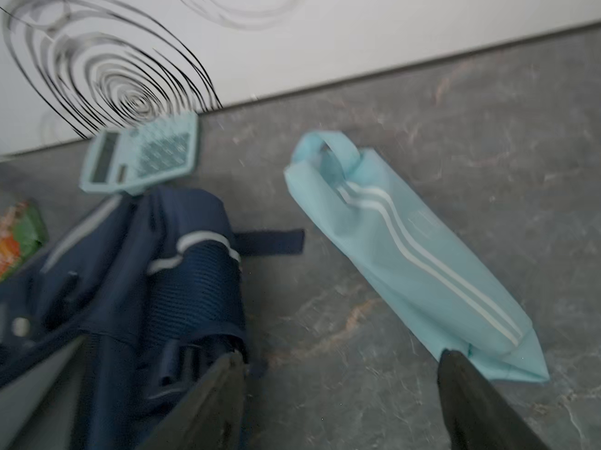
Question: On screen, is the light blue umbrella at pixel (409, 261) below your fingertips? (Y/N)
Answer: N.

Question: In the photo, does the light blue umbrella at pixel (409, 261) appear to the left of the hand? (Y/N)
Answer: N.

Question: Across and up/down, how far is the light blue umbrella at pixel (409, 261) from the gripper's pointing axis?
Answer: 53 mm to the right; 57 mm down.

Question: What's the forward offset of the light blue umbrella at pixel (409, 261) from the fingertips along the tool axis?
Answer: 116 mm.

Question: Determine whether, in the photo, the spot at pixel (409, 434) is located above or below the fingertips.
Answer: Below.

